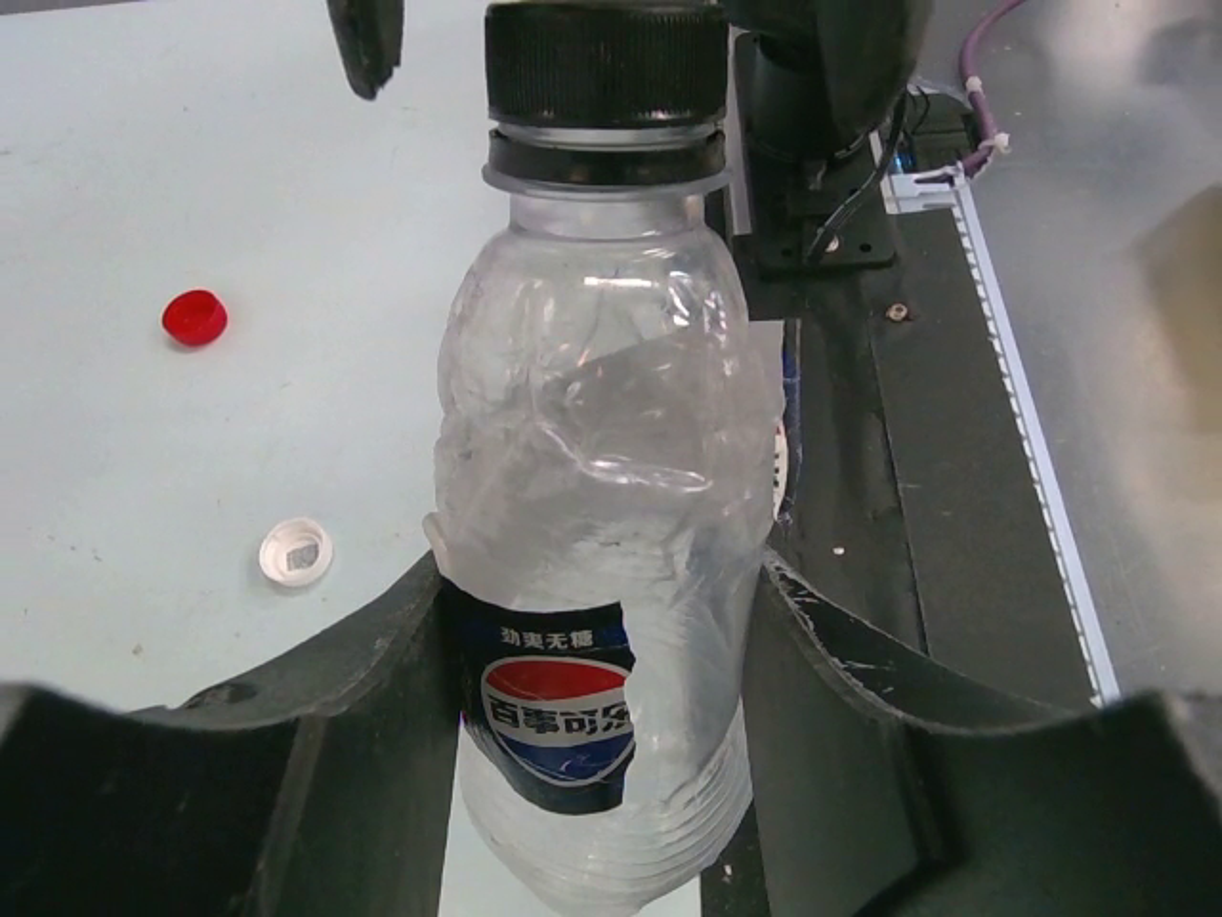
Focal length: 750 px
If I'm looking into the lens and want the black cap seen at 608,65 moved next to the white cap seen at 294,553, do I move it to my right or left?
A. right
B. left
A.
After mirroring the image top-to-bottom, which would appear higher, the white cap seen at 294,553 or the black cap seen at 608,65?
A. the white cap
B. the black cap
A.
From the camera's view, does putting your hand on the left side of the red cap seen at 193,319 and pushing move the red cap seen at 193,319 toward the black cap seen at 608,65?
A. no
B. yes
B.
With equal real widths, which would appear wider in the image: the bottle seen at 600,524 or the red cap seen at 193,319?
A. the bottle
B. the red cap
A.
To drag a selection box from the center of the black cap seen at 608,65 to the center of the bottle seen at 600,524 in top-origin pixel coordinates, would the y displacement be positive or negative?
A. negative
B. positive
B.
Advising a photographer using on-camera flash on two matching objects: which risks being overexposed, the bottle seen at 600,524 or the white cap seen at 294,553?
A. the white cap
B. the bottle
B.
